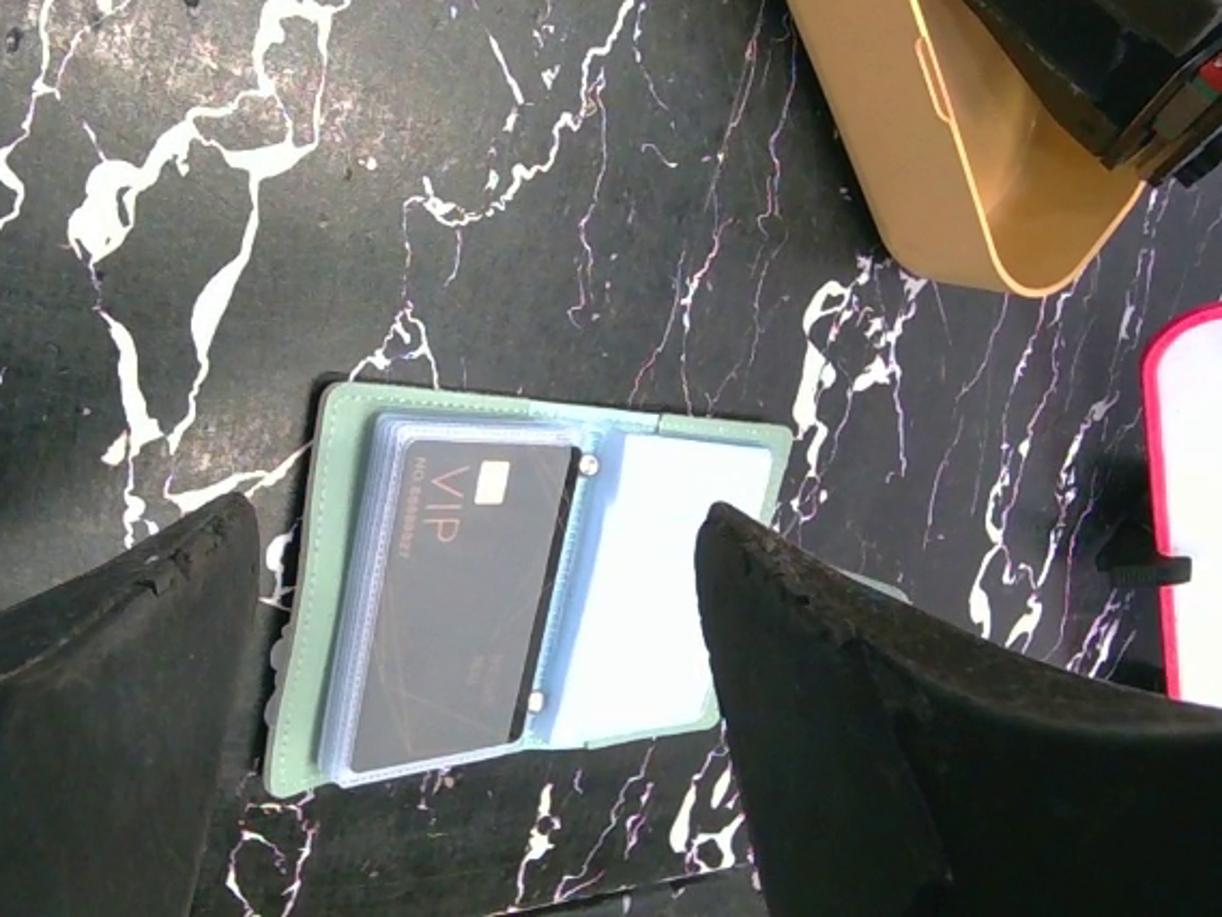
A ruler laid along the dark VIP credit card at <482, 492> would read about 84 millimetres.
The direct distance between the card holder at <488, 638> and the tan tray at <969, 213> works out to 176 millimetres.
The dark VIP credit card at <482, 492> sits 229 millimetres from the camera.
